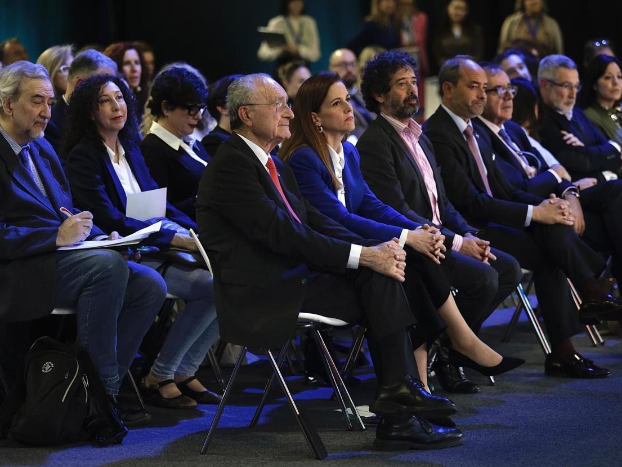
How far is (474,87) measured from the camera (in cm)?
974

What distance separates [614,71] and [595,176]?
992 millimetres

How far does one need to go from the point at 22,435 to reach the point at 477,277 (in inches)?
92.7

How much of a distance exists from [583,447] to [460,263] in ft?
5.91

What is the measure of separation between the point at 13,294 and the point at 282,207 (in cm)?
105

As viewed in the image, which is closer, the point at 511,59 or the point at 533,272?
the point at 533,272

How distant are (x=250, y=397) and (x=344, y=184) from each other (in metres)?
1.12

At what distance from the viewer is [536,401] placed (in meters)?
8.00

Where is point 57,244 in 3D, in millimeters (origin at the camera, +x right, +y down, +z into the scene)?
(-955, 42, 7040)

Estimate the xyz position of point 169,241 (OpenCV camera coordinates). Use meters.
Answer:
(-0.62, 0.03, 8.19)

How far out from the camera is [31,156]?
24.5 ft

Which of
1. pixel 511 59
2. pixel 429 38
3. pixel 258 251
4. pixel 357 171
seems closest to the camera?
pixel 258 251

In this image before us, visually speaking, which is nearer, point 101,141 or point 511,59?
point 101,141

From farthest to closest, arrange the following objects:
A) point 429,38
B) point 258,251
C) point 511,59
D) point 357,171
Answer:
point 429,38 > point 511,59 > point 357,171 > point 258,251

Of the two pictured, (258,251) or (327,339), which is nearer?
(258,251)

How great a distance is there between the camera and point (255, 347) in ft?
21.9

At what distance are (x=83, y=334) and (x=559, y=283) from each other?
3223 millimetres

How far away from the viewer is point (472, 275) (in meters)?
8.23

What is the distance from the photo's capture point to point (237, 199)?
6781 mm

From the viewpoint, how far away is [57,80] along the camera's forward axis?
10.9 meters

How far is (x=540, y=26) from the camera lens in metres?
18.5

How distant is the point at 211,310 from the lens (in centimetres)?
823

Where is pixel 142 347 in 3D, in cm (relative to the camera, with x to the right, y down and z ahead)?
(-82, 55, 913)
